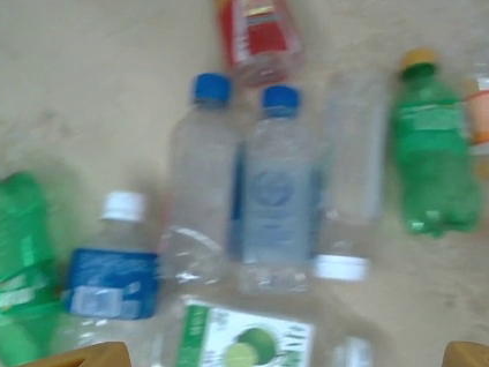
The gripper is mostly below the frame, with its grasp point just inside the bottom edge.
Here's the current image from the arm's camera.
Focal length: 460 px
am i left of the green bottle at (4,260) No.
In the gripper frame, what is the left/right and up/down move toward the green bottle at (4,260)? 19.4 cm to the left, then 10.3 cm down.
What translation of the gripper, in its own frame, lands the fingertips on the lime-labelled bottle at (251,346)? 2.6 cm to the left, then 16.9 cm down, then 17.5 cm forward.
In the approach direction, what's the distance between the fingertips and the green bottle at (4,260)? Approx. 18.5 cm.
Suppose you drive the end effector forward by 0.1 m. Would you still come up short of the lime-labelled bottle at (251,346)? Yes.
